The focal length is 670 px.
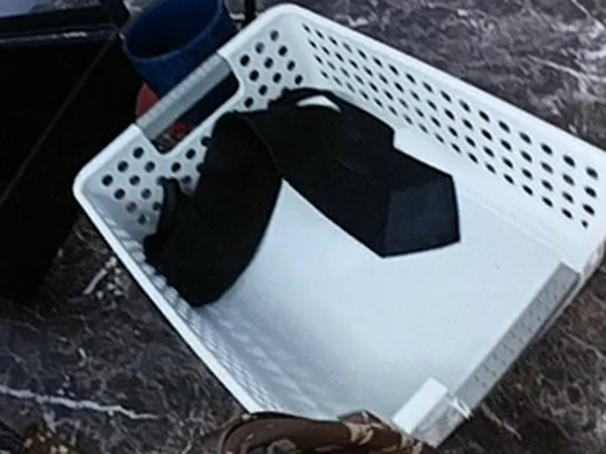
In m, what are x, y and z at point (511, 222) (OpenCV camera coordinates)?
(0.130, -0.001, 0.402)

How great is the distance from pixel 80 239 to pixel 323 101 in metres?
0.227

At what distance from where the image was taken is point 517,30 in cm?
49.9

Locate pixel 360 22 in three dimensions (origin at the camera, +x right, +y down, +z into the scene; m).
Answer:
(0.053, -0.180, 0.568)

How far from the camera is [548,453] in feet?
1.053

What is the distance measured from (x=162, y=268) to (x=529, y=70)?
0.301 m

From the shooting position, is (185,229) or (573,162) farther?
(185,229)

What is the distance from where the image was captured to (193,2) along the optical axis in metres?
0.524

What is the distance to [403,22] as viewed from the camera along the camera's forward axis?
0.550m

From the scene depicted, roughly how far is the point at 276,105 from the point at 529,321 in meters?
0.284

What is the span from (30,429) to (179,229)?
17.6 cm

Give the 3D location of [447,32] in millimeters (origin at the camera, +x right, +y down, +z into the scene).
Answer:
(122, -158, 525)

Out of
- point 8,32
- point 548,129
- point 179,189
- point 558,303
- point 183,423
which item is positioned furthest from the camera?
point 8,32

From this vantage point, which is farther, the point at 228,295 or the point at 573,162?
the point at 228,295

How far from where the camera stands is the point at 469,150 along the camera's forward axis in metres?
0.411

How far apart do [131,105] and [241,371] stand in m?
0.312

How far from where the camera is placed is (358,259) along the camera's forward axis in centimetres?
42.7

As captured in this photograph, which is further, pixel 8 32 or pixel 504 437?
pixel 8 32

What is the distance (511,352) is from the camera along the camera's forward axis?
0.275 m

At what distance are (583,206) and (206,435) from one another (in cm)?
25.7

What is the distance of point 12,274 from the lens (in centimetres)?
48.5

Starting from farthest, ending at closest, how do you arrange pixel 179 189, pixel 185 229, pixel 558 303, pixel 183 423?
pixel 179 189, pixel 185 229, pixel 183 423, pixel 558 303

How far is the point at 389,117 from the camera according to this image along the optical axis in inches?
18.53
